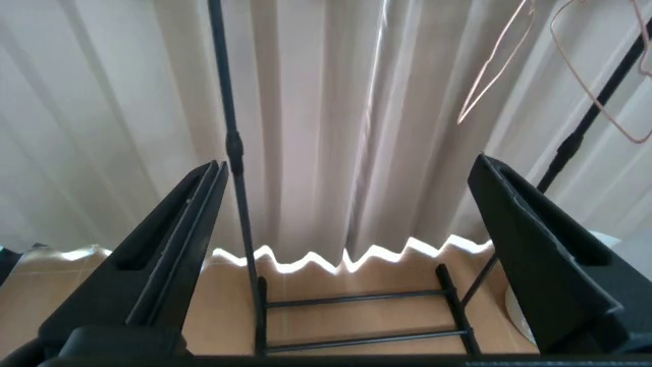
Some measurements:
- As seen in the photo, which lies farther from the camera: point [376, 90] or point [299, 322]?
- Point [299, 322].
- Of point [513, 321] and point [438, 46], is the latter farther from the camera? True or false?
- False.
- For this photo, is point [436, 73] or point [406, 159] closer to the camera?
- Point [436, 73].
- What distance is point [327, 141] from the camera at?
- Roughly 980mm.
- Give the 3D distance separating point [513, 321] and point [406, 159].
- Roughly 765mm.
- What's the 3D distance point [299, 322] to point [438, 46]?
- Roughly 1020mm.
